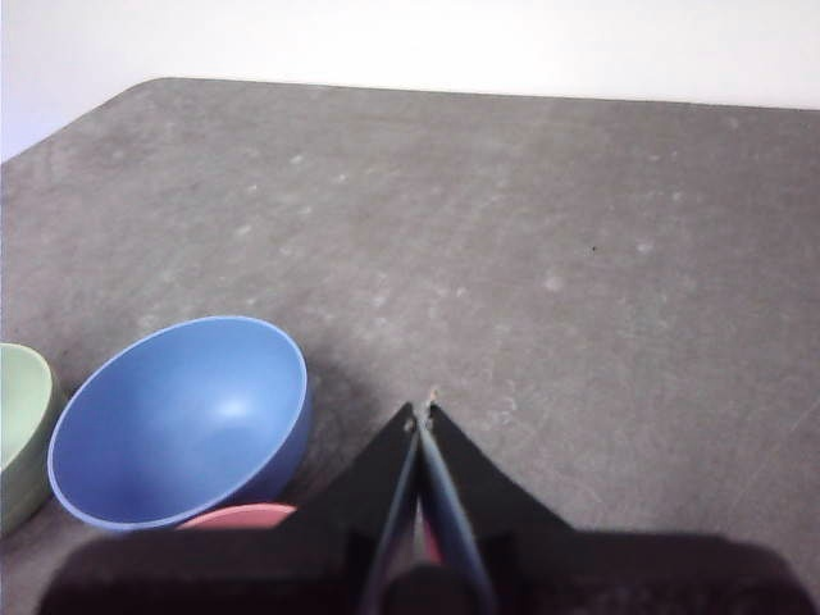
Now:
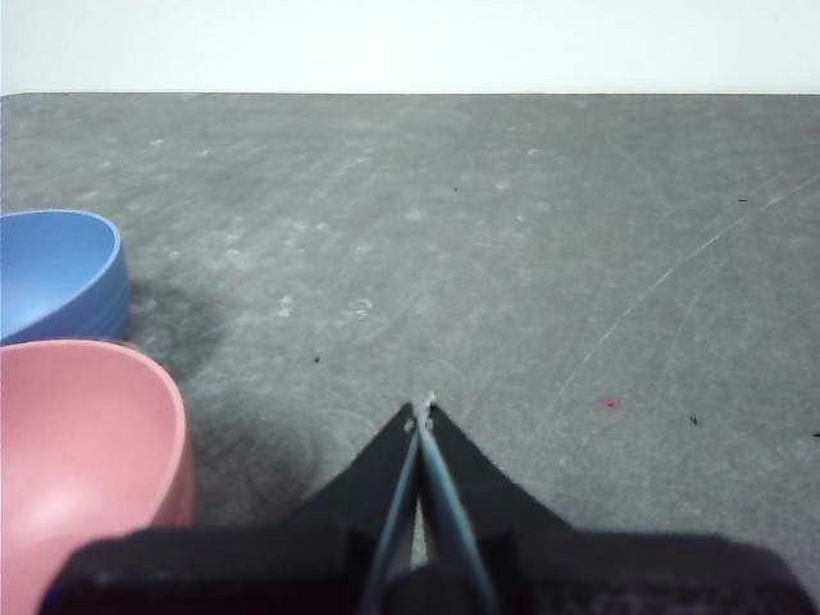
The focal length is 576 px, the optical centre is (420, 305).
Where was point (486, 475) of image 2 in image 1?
on the gripper
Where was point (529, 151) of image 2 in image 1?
[675, 196]
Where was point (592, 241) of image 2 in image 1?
[743, 341]
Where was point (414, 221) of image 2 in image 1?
[552, 292]
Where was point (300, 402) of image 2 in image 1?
hidden
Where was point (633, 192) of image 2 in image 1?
[790, 271]
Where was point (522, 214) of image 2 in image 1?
[666, 293]
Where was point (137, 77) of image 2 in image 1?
[268, 68]
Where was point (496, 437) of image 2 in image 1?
hidden
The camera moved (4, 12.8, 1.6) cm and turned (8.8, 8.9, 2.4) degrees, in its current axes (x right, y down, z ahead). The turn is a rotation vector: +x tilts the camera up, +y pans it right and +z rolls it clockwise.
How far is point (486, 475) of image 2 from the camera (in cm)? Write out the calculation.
Same point in image 1: it moves with the camera, so can't triangulate
Depth ≈ 9.5 cm
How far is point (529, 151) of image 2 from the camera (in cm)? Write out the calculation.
Same point in image 1: (675, 196)
Lens distortion: small
With the camera's turn undone = (675, 196) rotated by (-8.8, -8.9, -2.4) degrees = (568, 281)
Disparity in y = 281 - 151 = 130 px
Pixels from centre = 281 - 305 = -24 px
Depth = (focal length * move down - pixels from centre * move ahead) / disparity = (576 * 12.8 - (-24) * 1.6) / 130 = (7372.8 - (-38.4)) / 130 = 7411.2 / 130 = 57.0 cm
